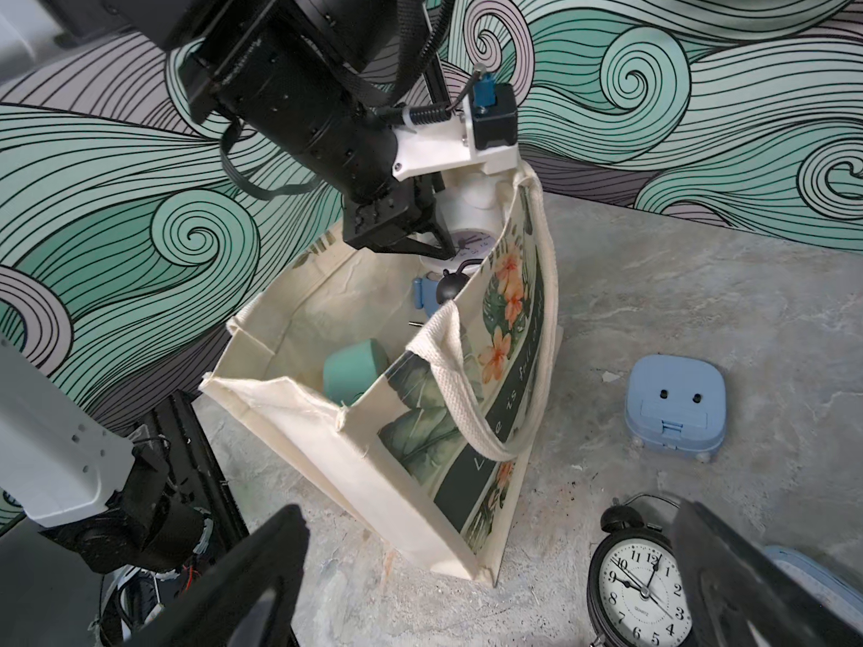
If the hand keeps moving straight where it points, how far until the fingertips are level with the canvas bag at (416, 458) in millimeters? About 103 mm
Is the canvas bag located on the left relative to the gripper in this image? Yes
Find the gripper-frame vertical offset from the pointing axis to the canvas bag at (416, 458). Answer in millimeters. Down 87 mm
